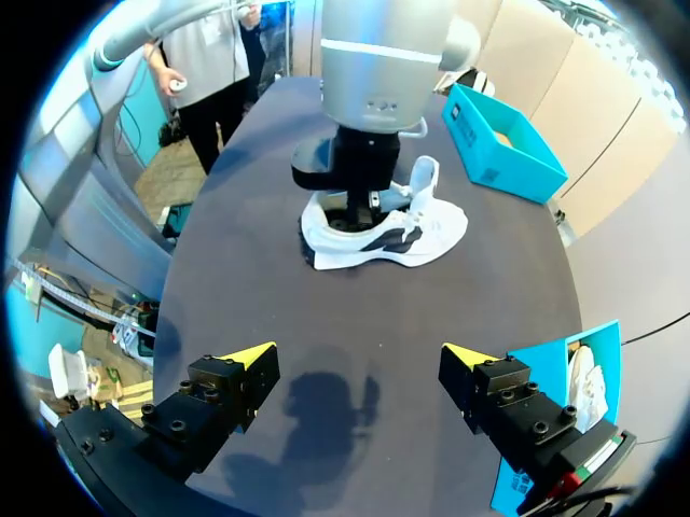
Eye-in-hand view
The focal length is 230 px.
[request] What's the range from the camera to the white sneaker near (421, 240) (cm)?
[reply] 35 centimeters
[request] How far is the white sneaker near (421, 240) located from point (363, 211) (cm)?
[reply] 14 centimeters
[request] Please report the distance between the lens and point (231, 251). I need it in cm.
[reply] 36 centimeters
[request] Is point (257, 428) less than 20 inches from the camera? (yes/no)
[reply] yes
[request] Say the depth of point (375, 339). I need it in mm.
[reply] 327 millimeters
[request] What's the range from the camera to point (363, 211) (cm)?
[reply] 25 centimeters
